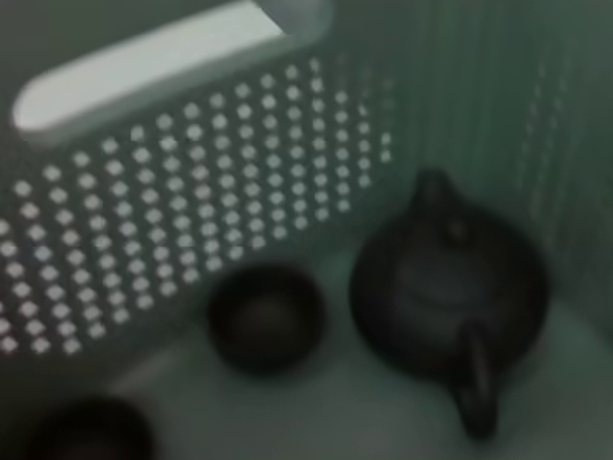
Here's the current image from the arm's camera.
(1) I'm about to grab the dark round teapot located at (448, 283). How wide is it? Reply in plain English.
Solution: Probably around 2.9 inches.
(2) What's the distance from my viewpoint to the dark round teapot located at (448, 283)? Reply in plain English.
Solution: About 15.2 inches from the camera.
